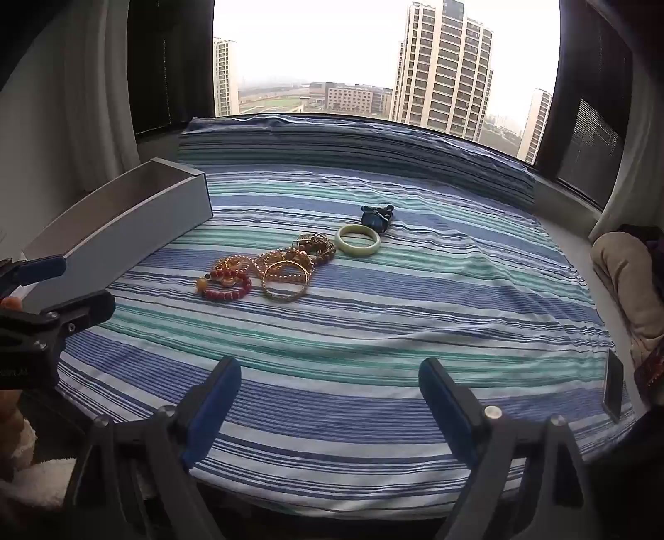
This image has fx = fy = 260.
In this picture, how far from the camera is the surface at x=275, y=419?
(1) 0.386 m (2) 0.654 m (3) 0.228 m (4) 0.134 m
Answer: (3) 0.228 m
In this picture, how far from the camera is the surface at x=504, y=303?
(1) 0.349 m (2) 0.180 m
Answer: (1) 0.349 m
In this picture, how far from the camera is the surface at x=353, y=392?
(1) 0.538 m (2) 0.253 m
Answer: (2) 0.253 m
